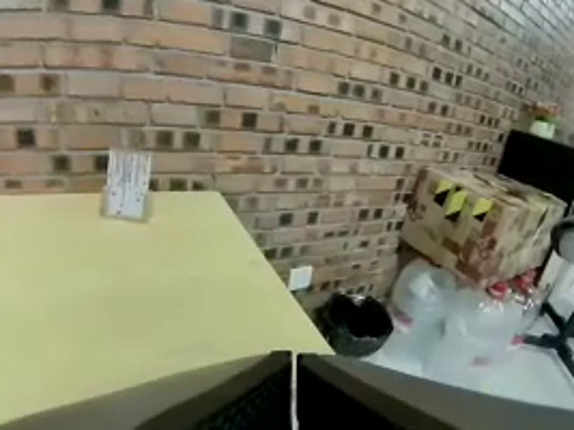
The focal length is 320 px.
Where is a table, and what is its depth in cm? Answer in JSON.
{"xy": [48, 306], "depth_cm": 37.8}
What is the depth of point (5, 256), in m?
0.444
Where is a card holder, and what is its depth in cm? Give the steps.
Position in the image: (127, 183)
Edges: (124, 218), (130, 151)
Size in pixels = sqrt((130 - 124)^2 + (218 - 151)^2) = 67 px
Actual size ≈ 13.7 cm
Distance = focal length * actual size / size in pixels = 320 * 13.7 / 67 = 65.4 cm
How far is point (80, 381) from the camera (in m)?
0.294
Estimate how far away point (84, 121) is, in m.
0.656
